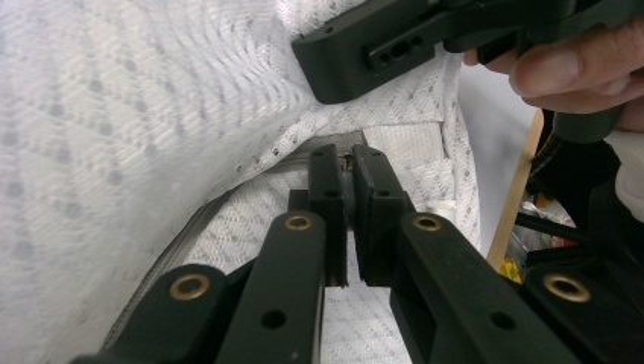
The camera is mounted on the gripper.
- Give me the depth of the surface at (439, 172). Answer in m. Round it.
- Roughly 0.14 m.
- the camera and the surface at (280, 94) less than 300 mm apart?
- Yes.
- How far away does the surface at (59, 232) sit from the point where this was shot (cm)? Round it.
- Roughly 8 cm.
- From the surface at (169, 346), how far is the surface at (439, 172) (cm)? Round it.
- Roughly 12 cm.
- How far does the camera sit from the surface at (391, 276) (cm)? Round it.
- Roughly 9 cm.
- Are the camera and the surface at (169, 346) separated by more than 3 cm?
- Yes.
